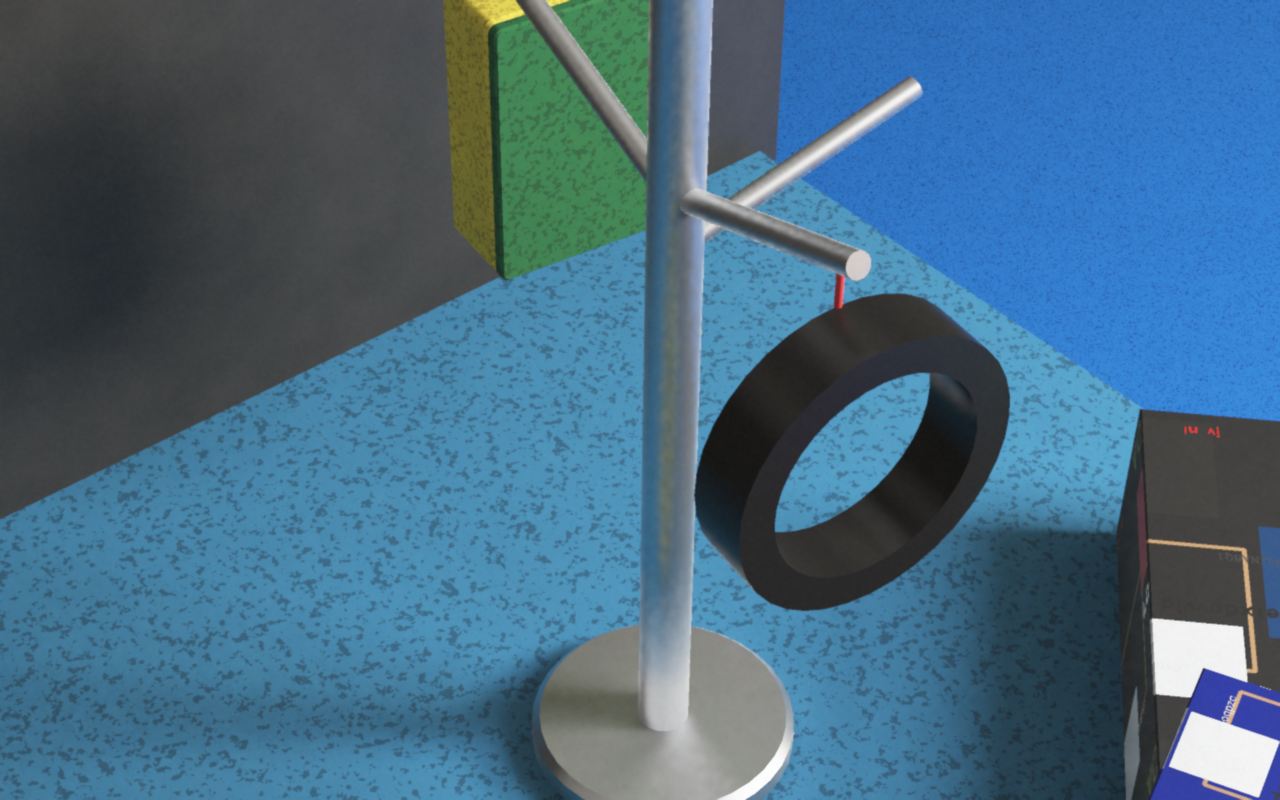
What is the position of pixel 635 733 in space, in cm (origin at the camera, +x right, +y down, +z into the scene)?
(-0.2, 12.8, 94.5)

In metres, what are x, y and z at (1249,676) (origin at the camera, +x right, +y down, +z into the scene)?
(0.221, 0.100, 0.893)

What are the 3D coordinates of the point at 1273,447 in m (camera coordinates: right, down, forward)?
(0.254, 0.019, 0.988)

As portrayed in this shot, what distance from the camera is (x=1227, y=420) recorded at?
39.38 inches

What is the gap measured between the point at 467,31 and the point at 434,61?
20.4cm

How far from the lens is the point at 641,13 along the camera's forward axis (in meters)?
0.890

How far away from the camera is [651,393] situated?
2.749ft

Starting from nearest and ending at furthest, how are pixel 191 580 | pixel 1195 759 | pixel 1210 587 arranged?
pixel 1195 759 < pixel 1210 587 < pixel 191 580

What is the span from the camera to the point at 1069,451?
1.092 metres

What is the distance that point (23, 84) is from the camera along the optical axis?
3.089 feet

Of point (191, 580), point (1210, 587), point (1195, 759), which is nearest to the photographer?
point (1195, 759)

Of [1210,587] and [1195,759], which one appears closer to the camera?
[1195,759]

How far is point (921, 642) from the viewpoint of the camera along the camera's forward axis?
1.002 meters

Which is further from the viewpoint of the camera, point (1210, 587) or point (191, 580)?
point (191, 580)

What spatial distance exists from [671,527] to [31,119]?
30.1 cm

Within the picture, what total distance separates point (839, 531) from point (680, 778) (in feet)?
0.600

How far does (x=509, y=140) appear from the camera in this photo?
2.922ft

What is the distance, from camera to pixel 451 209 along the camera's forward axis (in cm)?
113.5

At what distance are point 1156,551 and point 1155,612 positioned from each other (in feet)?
0.108

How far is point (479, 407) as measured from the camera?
111.0cm

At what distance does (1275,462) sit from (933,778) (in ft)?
0.618

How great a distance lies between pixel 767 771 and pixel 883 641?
0.096 metres
